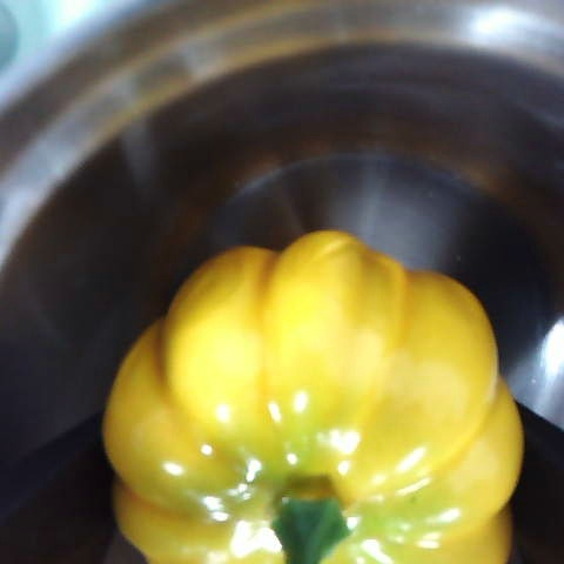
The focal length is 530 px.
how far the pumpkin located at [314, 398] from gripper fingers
about 2.0 inches

